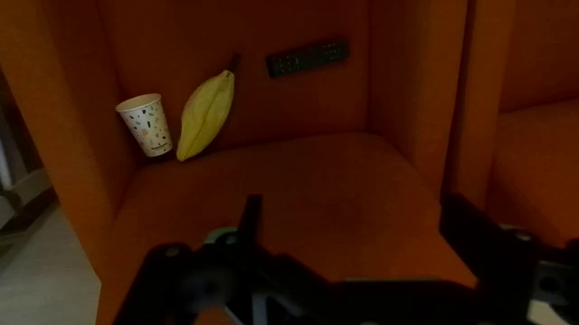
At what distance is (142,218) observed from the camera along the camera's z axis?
564mm

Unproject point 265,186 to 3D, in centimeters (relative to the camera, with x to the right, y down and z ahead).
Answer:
(-4.8, 4.2, 62.2)

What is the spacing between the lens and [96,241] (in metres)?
0.61

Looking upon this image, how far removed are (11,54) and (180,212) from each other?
1.078ft

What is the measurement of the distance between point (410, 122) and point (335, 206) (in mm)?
242

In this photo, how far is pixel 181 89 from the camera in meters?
0.71

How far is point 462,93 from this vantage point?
24.29 inches

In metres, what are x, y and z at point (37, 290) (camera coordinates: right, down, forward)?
(-0.536, 0.267, 0.701)

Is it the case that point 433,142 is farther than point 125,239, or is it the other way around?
point 433,142

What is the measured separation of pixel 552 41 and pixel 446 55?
0.46 metres

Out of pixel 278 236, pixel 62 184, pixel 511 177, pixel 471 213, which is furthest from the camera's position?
pixel 511 177

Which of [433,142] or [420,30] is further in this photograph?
[433,142]

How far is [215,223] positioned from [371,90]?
1.587 feet

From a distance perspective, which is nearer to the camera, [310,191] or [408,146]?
[310,191]

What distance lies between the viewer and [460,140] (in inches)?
25.63

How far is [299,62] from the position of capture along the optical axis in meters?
0.72

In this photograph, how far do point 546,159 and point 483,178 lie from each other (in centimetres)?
12.4

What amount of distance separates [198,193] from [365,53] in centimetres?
48.4

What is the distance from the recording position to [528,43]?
0.81 meters

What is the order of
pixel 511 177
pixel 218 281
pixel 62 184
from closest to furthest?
1. pixel 218 281
2. pixel 62 184
3. pixel 511 177

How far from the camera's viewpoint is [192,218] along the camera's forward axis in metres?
0.55

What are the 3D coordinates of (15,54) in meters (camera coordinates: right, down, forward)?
(-0.386, -0.154, 0.465)

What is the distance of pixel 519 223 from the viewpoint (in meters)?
0.63
